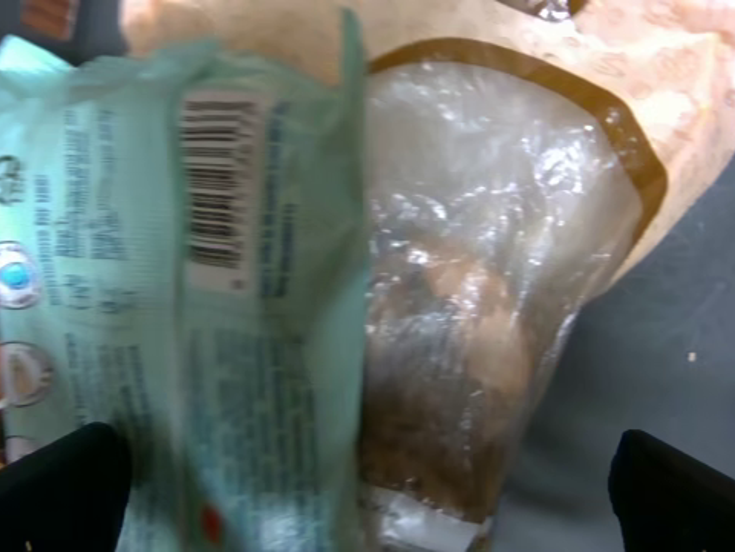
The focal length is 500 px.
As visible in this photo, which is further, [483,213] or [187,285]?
[483,213]

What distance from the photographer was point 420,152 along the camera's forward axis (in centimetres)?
10.8

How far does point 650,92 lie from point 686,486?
0.243 ft

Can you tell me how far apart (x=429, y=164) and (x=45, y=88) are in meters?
0.074

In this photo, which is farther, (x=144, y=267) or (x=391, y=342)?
(x=391, y=342)

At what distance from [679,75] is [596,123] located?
0.018 metres

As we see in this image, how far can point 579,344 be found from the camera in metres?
0.125

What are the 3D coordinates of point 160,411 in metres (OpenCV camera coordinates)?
(-0.035, 0.023, 0.084)

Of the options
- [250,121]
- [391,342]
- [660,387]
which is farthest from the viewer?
[660,387]

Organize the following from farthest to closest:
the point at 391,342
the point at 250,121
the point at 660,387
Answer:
the point at 660,387, the point at 391,342, the point at 250,121

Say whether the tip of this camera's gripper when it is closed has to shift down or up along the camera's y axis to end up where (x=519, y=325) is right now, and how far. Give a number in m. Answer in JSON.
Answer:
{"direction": "up", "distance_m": 0.024}

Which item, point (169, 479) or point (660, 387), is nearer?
point (169, 479)

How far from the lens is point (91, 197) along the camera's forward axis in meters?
0.080

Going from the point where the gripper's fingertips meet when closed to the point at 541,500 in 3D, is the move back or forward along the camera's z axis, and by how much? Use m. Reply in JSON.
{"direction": "forward", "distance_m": 0.040}

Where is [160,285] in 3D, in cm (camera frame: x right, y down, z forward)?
(-3.3, 0.2, 8.0)

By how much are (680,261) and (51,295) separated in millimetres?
134

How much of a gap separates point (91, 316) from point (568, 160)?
0.096m

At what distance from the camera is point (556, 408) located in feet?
0.427

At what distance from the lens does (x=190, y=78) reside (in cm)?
7.8

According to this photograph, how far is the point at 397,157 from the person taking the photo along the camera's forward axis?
0.108 m

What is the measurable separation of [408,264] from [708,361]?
0.266 ft

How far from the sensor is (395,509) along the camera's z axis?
10.5cm

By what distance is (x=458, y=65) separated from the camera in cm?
10.6

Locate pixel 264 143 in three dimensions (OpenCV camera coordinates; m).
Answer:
(-0.015, -0.019, 0.072)

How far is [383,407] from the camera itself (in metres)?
0.103

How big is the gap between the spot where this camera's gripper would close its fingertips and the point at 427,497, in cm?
2.2

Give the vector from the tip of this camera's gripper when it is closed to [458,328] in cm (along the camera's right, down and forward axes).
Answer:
(2.0, -2.3, 0.6)
